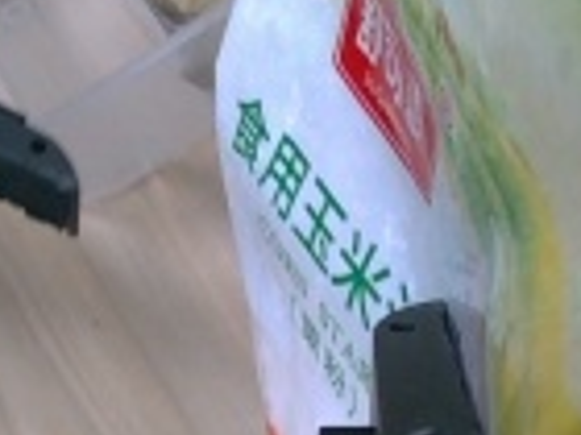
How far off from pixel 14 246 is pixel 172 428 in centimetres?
9.3

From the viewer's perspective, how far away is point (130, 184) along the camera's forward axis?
0.983 ft

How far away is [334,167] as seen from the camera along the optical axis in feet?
0.47

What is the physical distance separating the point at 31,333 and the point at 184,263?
5.3cm

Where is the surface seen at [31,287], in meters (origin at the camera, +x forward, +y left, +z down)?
(0.295, 0.082, 0.023)

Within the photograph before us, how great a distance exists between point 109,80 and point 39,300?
0.08m

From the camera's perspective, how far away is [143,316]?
277 millimetres

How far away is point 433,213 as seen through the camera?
0.10 m

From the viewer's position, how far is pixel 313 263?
0.516 ft

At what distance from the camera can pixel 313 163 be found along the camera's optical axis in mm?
151

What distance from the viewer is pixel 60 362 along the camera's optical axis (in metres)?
0.28

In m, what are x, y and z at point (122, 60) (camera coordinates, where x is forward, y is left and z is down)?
(0.337, 0.060, -0.056)

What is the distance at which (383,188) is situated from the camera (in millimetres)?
125

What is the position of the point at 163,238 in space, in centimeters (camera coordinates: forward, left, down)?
(29.0, 3.9, 0.7)

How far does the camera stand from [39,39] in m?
0.35
